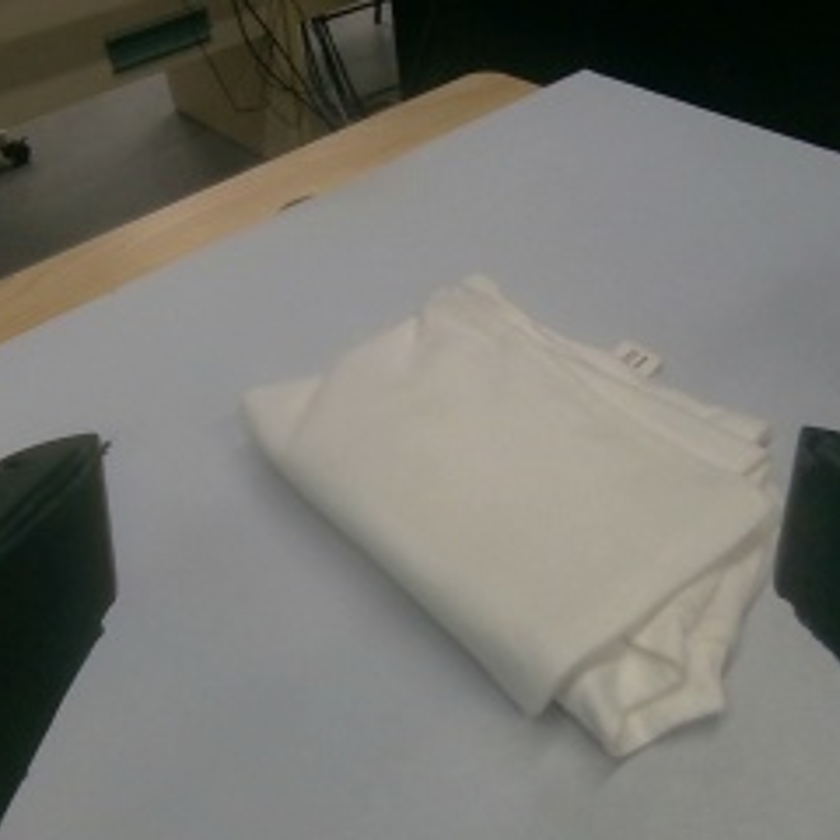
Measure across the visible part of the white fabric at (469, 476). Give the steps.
Actual span ≈ 18.8 cm
Opposite edges: (289, 383), (739, 617)
Span in pixels = sqrt((739 - 289)^2 + (617 - 383)^2) = 507 px
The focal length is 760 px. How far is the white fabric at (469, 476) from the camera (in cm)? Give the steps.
Distance = focal length * actual span / span in pixels = 760 * 18.8 / 507 = 28.2 cm
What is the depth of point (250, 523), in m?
0.30
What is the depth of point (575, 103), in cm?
53.6
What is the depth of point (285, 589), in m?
0.28
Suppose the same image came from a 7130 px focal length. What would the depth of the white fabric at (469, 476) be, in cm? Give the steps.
Distance = focal length * actual span / span in pixels = 7130 * 18.8 / 507 = 264.4 cm
